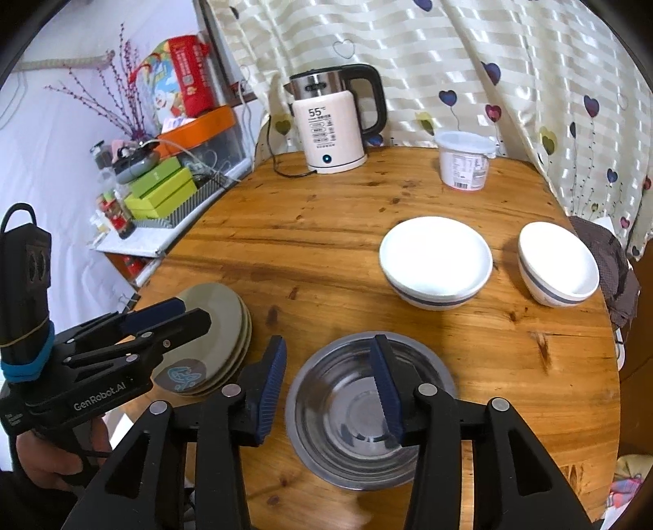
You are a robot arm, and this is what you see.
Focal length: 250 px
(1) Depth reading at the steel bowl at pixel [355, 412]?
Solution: 19.5 centimetres
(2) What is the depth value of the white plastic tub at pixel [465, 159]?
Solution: 33.7 centimetres
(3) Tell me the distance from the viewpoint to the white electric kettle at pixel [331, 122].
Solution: 44.5 centimetres
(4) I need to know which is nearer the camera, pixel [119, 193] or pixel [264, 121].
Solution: Pixel [264, 121]
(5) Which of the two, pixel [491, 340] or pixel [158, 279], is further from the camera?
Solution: Pixel [158, 279]
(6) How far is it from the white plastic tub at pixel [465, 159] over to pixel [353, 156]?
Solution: 25.5 centimetres
